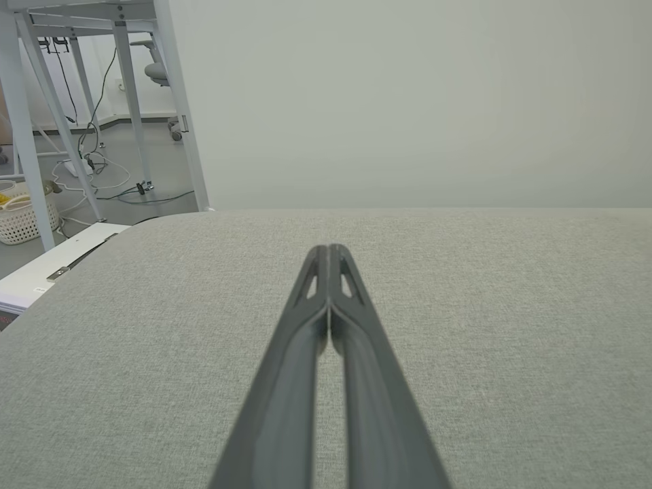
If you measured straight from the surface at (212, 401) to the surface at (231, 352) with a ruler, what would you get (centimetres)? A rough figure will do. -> 4 centimetres
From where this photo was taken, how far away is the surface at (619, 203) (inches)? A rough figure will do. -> 28 inches
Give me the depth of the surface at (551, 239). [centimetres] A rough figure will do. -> 40 centimetres
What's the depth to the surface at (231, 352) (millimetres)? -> 266 millimetres
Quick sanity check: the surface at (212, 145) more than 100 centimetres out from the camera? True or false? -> false
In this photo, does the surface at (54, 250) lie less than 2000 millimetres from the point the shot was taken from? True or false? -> true
